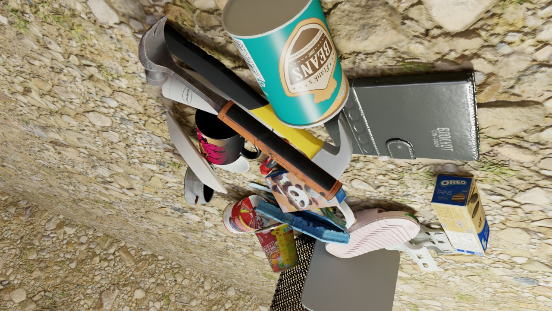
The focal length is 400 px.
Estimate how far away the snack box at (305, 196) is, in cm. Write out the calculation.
Edges: (265, 177), (342, 202)
Physical size parallel to the image plane ≈ 15.7 cm
Apparent size = √((342 − 265)² + (202 − 177)²) = 81 px
Depth = focal length × physical size / apparent size = 400 × 15.7 / 81 = 77.5 cm
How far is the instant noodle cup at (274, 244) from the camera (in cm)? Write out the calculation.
Edges: (275, 224), (292, 267)
Physical size parallel to the image plane ≈ 11.7 cm
Apparent size = √((292 − 275)² + (267 − 224)²) = 46 px
Depth = focal length × physical size / apparent size = 400 × 11.7 / 46 = 101.7 cm
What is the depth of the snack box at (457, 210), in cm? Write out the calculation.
Edges: (448, 175), (471, 253)
Physical size parallel to the image plane ≈ 14.3 cm
Apparent size = √((471 − 448)² + (253 − 175)²) = 81 px
Depth = focal length × physical size / apparent size = 400 × 14.3 / 81 = 70.6 cm
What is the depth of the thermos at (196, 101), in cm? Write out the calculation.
Edges: (162, 94), (282, 135)
Physical size parallel to the image plane ≈ 19.6 cm
Apparent size = √((282 − 162)² + (135 − 94)²) = 127 px
Depth = focal length × physical size / apparent size = 400 × 19.6 / 127 = 61.7 cm
